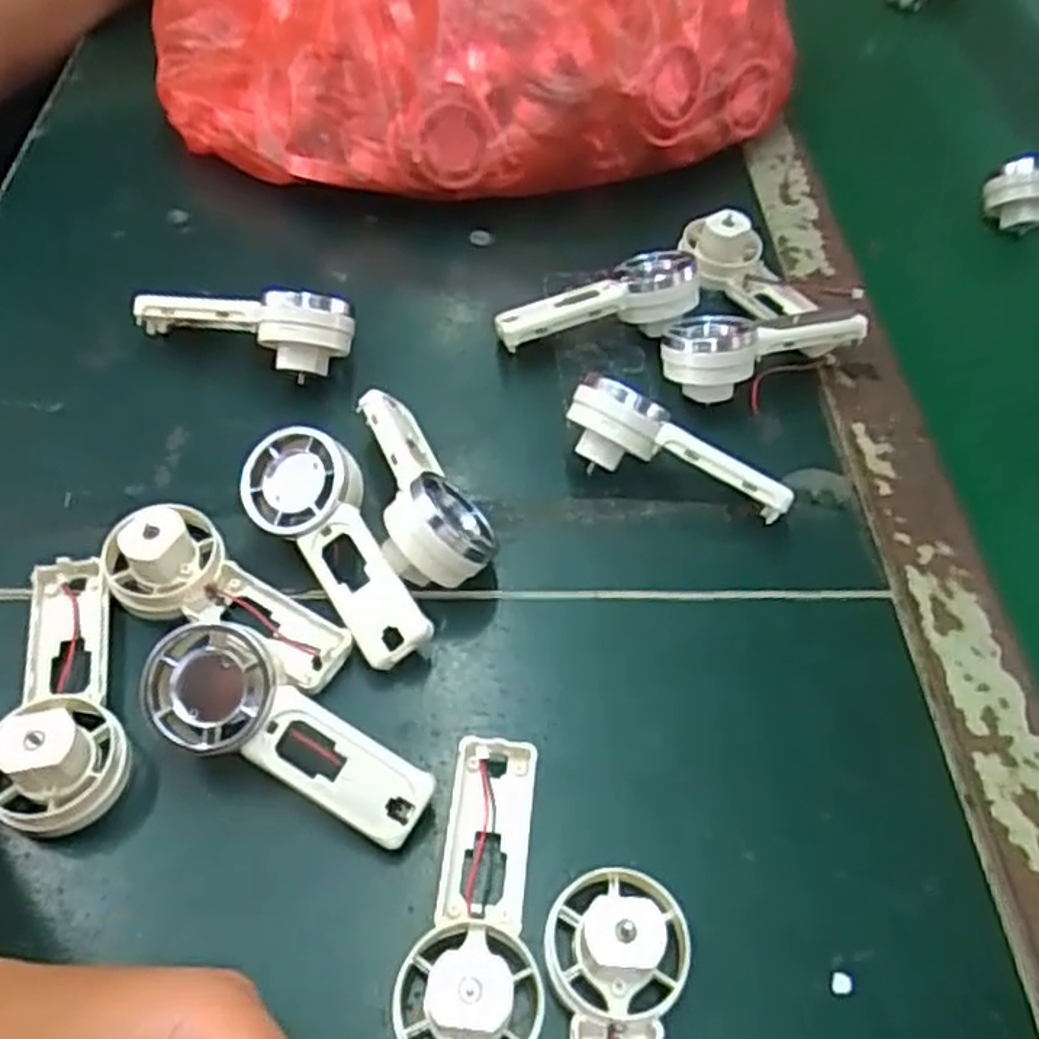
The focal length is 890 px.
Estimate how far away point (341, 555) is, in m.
0.29
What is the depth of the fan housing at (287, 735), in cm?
27.5
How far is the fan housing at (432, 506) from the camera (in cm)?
33.5
